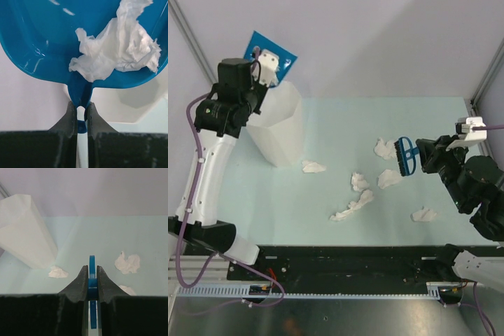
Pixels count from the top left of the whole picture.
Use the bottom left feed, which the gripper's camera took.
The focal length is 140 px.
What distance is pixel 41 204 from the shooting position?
0.883 metres

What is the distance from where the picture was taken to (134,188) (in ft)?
2.011

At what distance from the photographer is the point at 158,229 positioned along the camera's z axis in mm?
627

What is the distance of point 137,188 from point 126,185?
5.0cm

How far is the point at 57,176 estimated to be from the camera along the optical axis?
2.271 feet

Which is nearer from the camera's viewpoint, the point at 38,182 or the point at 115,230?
the point at 115,230

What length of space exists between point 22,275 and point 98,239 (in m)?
0.409

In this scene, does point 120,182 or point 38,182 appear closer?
point 120,182

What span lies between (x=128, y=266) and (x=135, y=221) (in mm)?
268

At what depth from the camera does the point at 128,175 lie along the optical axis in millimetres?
579

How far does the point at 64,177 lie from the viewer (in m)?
0.685

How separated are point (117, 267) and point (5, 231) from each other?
421 millimetres

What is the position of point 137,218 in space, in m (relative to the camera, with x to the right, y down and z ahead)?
(0.275, -0.174, 0.706)

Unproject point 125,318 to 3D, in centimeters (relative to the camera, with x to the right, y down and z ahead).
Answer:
(1.1, 1.8, 3.7)

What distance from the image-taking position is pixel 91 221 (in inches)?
31.16

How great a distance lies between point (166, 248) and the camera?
55.9cm
